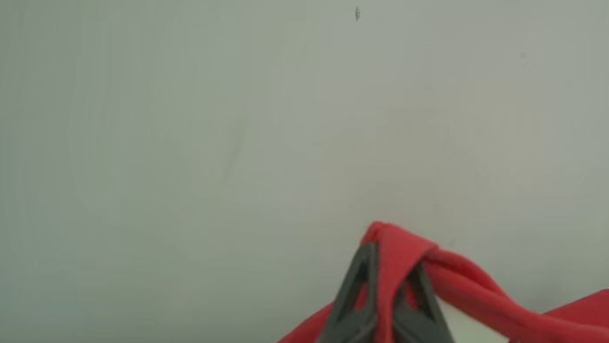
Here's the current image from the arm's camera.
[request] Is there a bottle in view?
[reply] No, there isn't.
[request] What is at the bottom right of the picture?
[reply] Red cloth.
[request] Kindly provide the distance between the point seen at (164, 86) and pixel (594, 86). In cm, please. Roughly is fine. Leave out the unit.
[reply] 41
[request] Camera-to-pixel (594, 86) range? In cm, please. Roughly is fine. Leave out the unit.
[reply] 42
[request] Tell me which of pixel (34, 135) and pixel (565, 145) sits nearer to the lens.
[reply] pixel (34, 135)
[request] Verify: pixel (215, 266) has smaller depth from the camera than pixel (185, 28). (yes/no)
[reply] no
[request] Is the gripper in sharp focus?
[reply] No, it's blurry.
